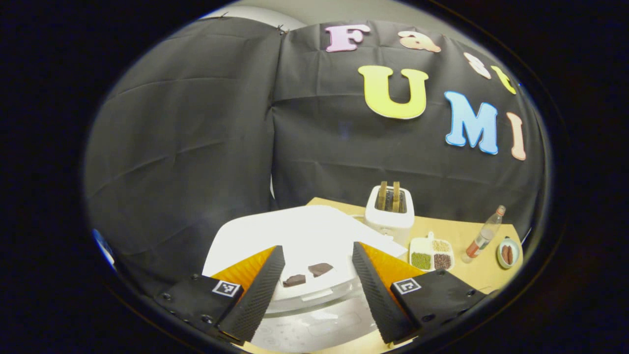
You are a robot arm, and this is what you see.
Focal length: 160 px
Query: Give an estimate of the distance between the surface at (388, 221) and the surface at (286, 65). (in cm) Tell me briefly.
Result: The direct distance between the surface at (388, 221) and the surface at (286, 65) works out to 104.8cm.
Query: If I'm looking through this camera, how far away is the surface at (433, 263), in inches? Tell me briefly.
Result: The surface at (433, 263) sits 11.9in from the camera.
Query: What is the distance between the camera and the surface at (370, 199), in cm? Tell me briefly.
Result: The estimated depth of the surface at (370, 199) from the camera is 44.8cm.
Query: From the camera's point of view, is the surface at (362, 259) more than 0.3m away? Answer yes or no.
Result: No
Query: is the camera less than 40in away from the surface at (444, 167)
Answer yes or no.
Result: Yes
